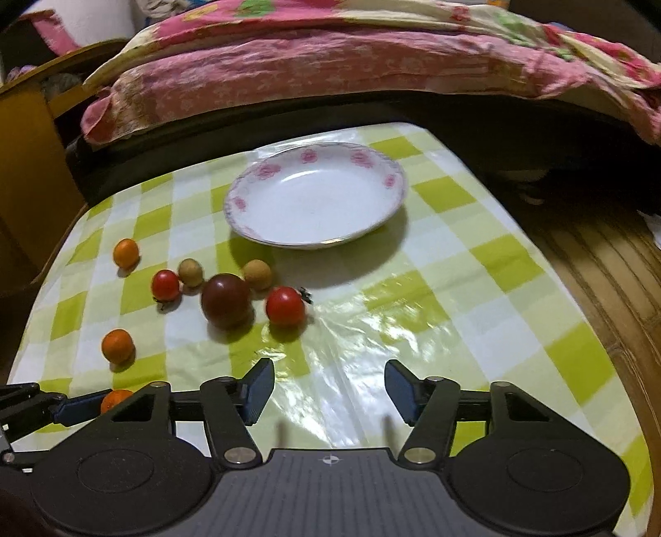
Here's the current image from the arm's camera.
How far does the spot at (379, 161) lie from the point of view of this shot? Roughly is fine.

The spot at (379, 161) sits about 0.32 m away.

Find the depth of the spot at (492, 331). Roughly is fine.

Somewhere near 0.21 m.

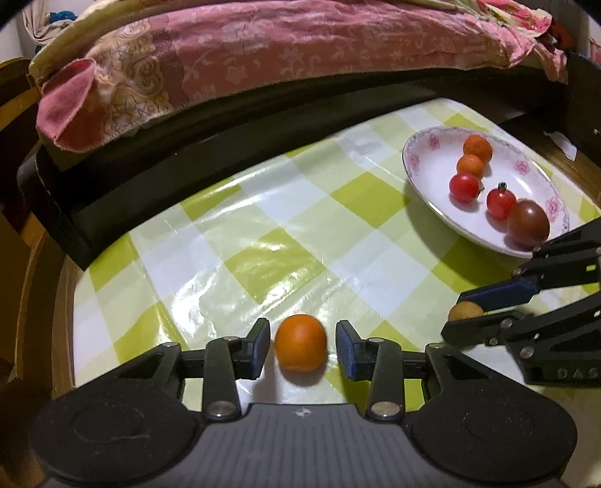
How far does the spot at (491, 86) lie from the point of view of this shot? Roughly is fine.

The spot at (491, 86) sits about 0.42 m away.

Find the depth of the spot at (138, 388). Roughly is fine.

Somewhere near 0.06 m.

